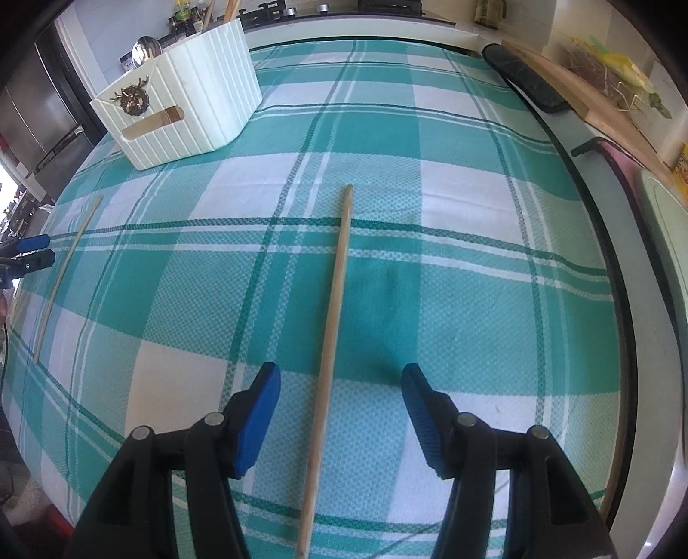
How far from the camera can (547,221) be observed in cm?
15.6

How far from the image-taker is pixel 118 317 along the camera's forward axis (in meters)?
0.154

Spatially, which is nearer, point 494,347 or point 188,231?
point 494,347

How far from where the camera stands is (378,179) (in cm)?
17.8

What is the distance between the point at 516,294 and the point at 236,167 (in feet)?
0.788

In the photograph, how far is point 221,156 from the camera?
0.212 metres

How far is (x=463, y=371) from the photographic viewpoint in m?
0.124

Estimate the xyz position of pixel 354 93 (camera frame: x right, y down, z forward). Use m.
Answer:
(0.017, -0.238, 0.241)

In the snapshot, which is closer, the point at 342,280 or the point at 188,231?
the point at 342,280

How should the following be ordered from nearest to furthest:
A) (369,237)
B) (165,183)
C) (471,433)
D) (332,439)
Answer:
1. (471,433)
2. (332,439)
3. (369,237)
4. (165,183)

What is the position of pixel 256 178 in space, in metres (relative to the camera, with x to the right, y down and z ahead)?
(-0.068, -0.097, 0.192)

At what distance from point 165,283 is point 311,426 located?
141mm

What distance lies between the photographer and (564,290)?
0.438 ft

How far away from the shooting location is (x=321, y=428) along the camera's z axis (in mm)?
118

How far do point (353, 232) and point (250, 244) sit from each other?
0.068 meters

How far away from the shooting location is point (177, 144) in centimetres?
20.0

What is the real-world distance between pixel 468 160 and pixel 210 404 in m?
0.261

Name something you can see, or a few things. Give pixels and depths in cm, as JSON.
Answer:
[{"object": "checked tabletop", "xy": [473, 280], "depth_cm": 14.3}]
